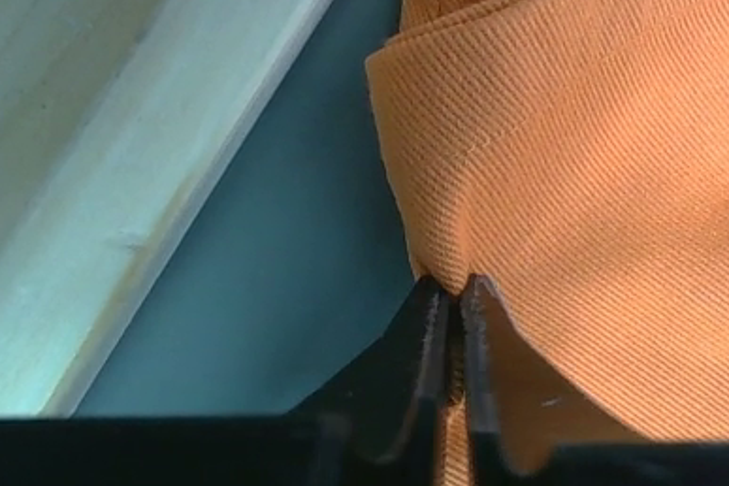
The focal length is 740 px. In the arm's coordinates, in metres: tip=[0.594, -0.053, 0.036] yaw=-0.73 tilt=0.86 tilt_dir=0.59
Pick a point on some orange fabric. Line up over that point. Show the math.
Orange fabric: pixel (718, 112)
Going straight down, the gripper lands at: (452, 292)
Offset right in the picture ≈ 0.063 m
Offset up in the picture ≈ 0.038 m
Picture right, in the arm's axes = (cos(yaw), sin(yaw)) = (cos(-0.73), sin(-0.73)) = (0.745, -0.667)
Picture up, in the arm's axes = (-sin(yaw), cos(yaw)) = (0.667, 0.745)
Move = offset right · picture right + offset up · picture up = 0.063 · (0.745, -0.667) + 0.038 · (0.667, 0.745) = (0.072, -0.014) m
New position = tip + move = (0.594, -0.053) + (0.072, -0.014) = (0.666, -0.067) m
Length of the move = √(0.072² + (-0.014)²) = 0.073 m
Lined up already (within 0.02 m)? 0.073 ≥ 0.02, so no
